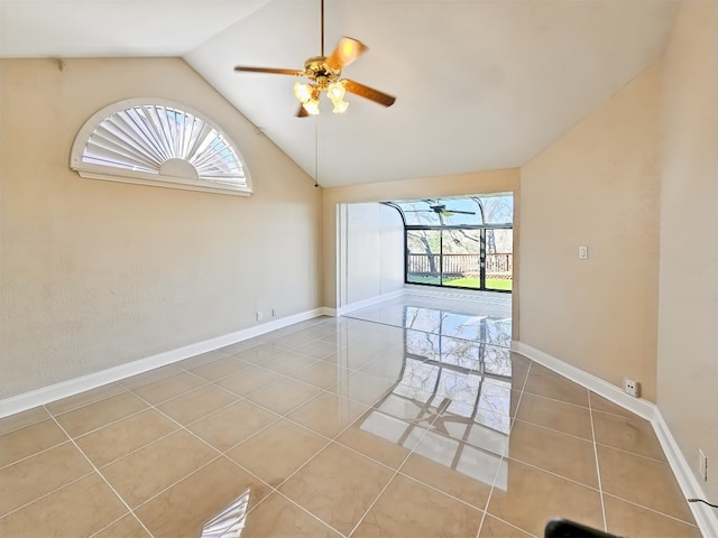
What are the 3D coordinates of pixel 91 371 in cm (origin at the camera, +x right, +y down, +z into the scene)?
(-253, 97, 294)

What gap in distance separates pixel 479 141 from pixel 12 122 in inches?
166

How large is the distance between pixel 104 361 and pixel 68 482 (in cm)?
150

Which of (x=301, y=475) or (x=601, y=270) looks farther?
(x=601, y=270)

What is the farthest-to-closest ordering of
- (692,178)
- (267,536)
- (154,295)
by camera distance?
(154,295) → (692,178) → (267,536)

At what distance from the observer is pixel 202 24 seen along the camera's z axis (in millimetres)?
2820

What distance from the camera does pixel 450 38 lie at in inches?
96.9

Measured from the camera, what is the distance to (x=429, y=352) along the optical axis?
3.79 metres

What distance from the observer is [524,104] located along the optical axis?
2.87 metres

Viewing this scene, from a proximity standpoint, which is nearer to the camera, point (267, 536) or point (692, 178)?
point (267, 536)

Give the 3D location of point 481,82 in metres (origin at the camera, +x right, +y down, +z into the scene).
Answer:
(1.09, -1.66, 2.76)

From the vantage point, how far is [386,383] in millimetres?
2982

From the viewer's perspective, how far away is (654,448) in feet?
6.68

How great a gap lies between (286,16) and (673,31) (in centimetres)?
287

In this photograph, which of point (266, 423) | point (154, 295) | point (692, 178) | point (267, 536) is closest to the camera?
point (267, 536)

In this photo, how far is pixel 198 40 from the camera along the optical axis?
3.13 metres

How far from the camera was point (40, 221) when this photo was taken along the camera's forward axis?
8.57 ft

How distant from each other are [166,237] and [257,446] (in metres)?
2.50

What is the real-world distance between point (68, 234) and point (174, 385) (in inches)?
64.9

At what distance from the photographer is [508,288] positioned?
727cm

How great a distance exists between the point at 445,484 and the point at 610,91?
321cm

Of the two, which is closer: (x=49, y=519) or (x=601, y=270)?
(x=49, y=519)

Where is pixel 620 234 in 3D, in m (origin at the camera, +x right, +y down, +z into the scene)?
(2.17, -0.28, 2.57)
